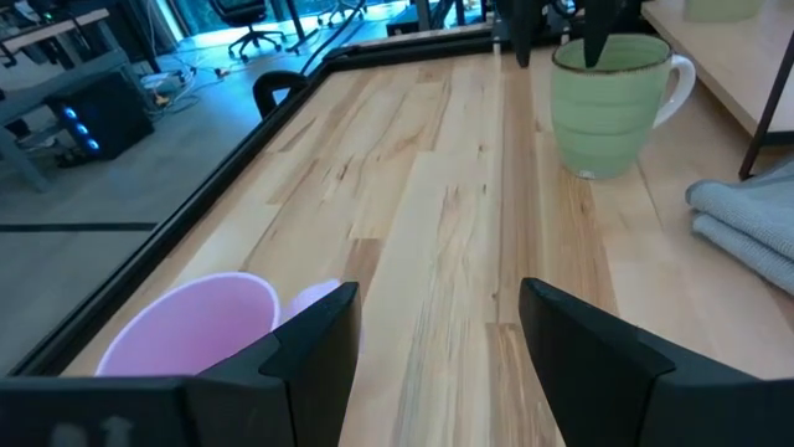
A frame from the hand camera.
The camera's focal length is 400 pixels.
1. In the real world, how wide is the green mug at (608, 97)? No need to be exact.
About 113 mm.
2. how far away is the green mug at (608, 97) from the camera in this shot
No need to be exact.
About 304 mm.
